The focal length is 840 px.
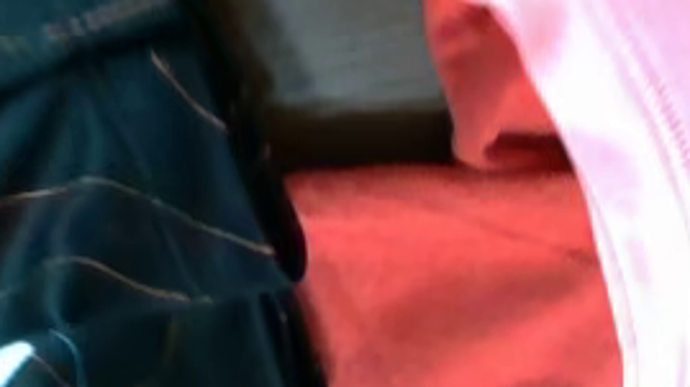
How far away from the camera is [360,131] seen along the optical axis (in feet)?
0.52

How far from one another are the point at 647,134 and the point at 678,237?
0.093 ft

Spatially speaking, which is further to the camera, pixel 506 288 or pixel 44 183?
pixel 506 288

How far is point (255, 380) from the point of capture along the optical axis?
0.18 m

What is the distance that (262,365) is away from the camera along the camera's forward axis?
17.4 cm

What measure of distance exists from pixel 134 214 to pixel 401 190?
5.1 cm

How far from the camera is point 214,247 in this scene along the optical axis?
6.27 inches

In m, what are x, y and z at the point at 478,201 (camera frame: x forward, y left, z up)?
(0.162, -0.025, -0.001)

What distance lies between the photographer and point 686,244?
17.4 centimetres

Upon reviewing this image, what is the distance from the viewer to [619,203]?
0.17 metres

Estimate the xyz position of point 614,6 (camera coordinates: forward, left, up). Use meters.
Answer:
(0.137, -0.044, 0.031)

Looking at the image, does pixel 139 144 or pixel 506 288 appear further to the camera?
pixel 506 288

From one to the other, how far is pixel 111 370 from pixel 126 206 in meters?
0.04

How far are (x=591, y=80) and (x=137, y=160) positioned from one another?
0.271ft

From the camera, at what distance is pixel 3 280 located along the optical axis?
6.34 inches

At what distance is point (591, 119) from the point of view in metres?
0.15

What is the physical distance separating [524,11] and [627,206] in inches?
1.96

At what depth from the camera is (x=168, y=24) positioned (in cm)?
14.0

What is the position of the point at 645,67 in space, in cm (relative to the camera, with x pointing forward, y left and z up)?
(14.6, -5.2, 2.2)

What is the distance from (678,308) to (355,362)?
7.1 cm
